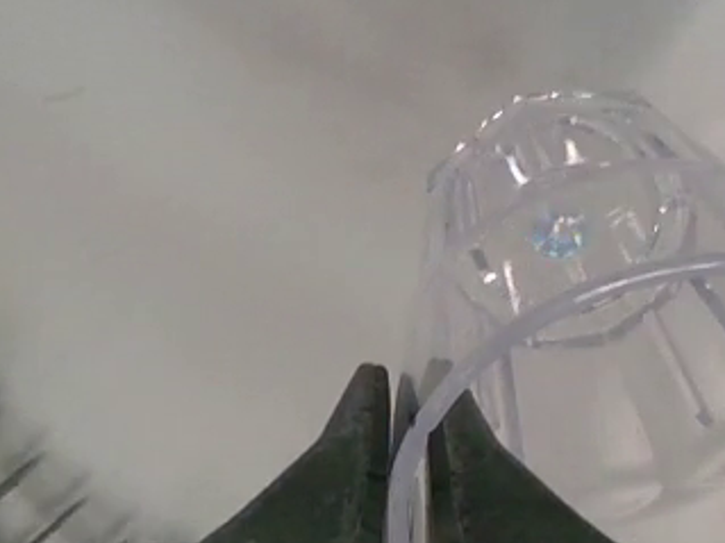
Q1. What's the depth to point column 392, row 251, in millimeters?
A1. Roughly 310 mm.

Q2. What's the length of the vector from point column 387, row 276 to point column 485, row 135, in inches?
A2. Straight line: 2.6 in.

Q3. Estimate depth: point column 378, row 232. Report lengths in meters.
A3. Maybe 0.309 m.

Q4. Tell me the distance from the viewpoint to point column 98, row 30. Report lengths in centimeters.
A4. Its depth is about 32.1 cm.

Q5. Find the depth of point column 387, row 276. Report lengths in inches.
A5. Maybe 12.4 in.

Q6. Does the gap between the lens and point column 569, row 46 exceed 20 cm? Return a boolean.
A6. True

